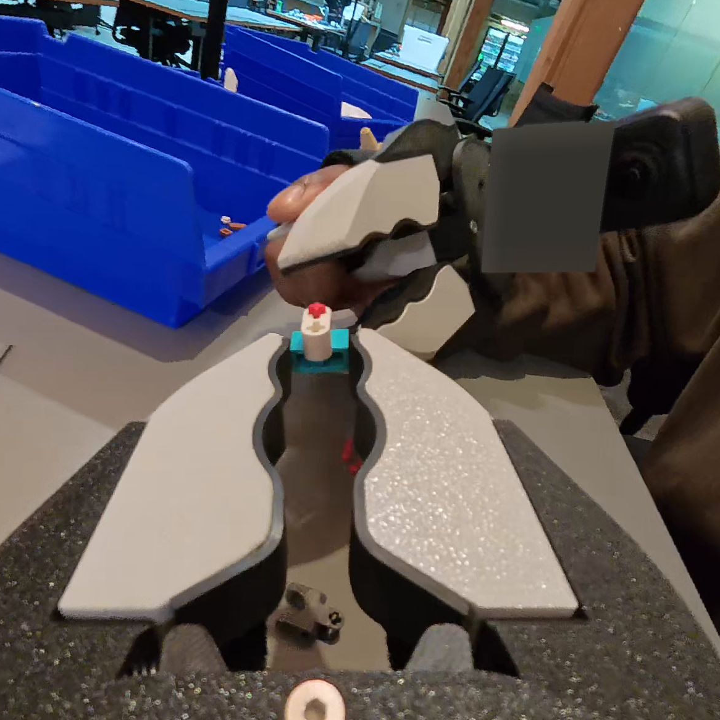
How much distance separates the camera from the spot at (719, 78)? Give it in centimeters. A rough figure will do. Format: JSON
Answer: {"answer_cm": 339}
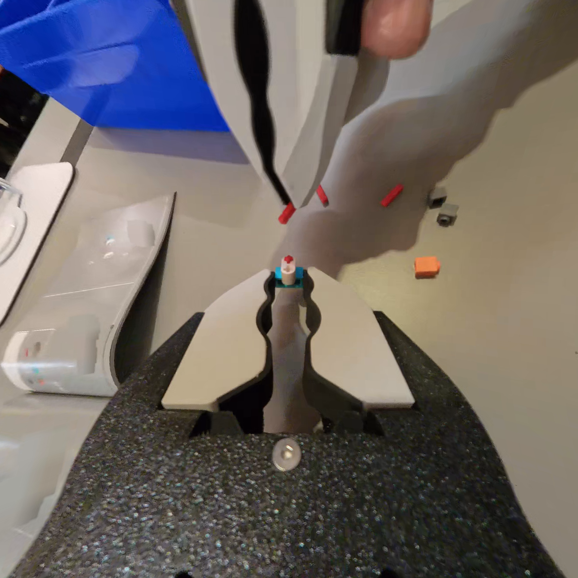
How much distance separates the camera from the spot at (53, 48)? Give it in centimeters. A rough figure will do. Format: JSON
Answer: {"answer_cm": 19}
